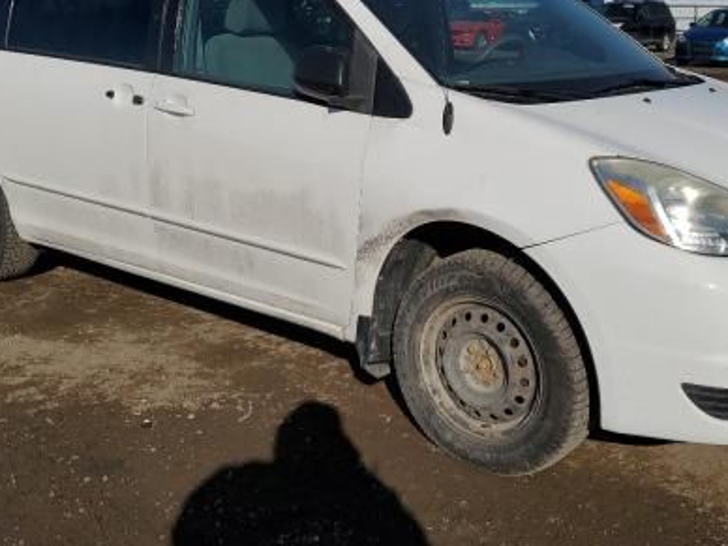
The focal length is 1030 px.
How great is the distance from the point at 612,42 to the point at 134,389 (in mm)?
2564

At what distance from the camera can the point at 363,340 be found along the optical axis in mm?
3830

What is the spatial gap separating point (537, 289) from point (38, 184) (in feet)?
9.03

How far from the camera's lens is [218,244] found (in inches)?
166

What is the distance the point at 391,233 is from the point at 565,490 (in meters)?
1.06

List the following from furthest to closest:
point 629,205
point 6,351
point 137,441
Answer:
point 6,351, point 137,441, point 629,205

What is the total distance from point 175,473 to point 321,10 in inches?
70.5

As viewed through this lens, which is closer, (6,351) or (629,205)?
(629,205)

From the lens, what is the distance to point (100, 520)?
331cm

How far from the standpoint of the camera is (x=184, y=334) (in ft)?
16.2

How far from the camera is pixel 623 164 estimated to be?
318 cm

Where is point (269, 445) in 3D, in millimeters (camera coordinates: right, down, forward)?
(-344, 627, 3817)

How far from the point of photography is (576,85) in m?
3.86

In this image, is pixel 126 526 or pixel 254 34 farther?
pixel 254 34

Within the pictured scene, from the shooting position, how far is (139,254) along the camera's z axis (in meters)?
4.60

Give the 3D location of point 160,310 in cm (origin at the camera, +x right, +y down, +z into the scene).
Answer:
(-103, 19, 529)

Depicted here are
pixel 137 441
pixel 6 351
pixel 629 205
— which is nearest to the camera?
pixel 629 205

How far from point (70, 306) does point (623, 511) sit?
316 cm

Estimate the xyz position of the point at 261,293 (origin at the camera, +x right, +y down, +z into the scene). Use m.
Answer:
(-0.41, 0.08, 4.15)

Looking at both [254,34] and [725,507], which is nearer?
[725,507]

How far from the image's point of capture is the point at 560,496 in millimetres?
3454

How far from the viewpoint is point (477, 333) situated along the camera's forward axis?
3535 millimetres

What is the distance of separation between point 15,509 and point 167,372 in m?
1.19
